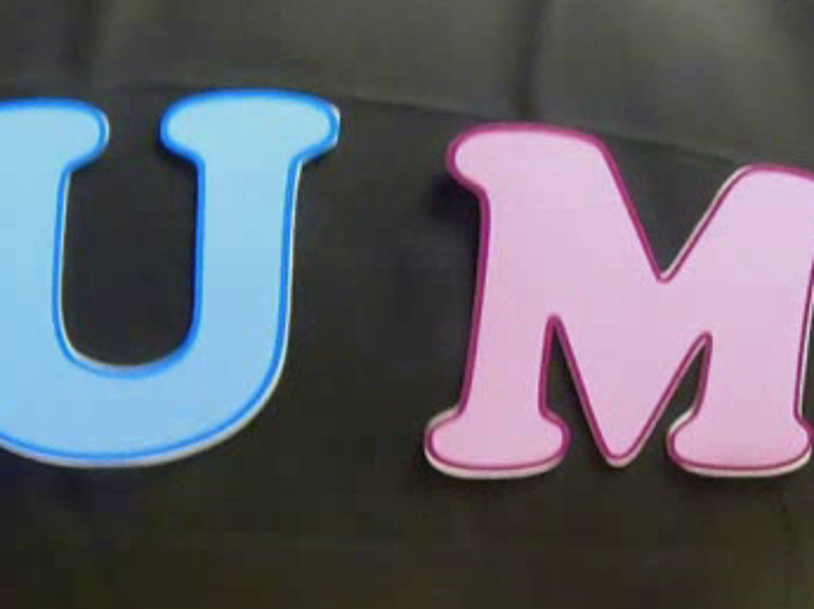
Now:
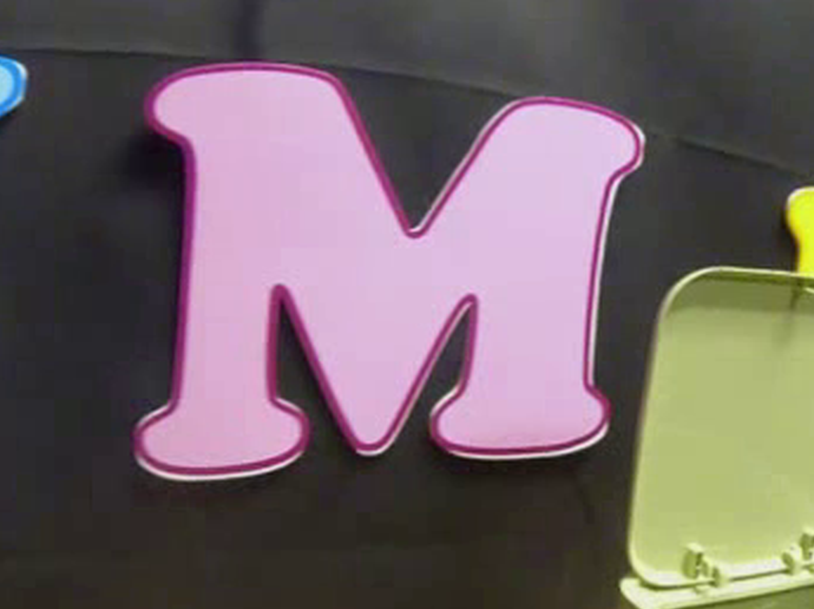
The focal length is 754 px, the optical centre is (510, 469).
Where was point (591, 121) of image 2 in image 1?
[805, 187]
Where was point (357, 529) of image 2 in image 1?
[600, 528]
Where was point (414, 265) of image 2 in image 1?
[662, 305]
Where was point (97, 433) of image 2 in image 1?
[380, 426]
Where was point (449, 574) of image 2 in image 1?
[670, 573]
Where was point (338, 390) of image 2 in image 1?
[595, 407]
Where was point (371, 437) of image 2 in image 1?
[619, 449]
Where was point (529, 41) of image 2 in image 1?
[751, 112]
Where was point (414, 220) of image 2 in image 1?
[663, 267]
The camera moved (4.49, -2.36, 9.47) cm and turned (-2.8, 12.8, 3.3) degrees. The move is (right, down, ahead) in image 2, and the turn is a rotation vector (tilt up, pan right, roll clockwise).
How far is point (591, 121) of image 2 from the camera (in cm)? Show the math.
Match in image 1: (805, 187)
Lens distortion: too large to triangulate
Depth ~ 47.4 cm
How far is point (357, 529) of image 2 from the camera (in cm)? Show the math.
Match in image 1: (600, 528)
Lens distortion: too large to triangulate
Depth ~ 52.1 cm
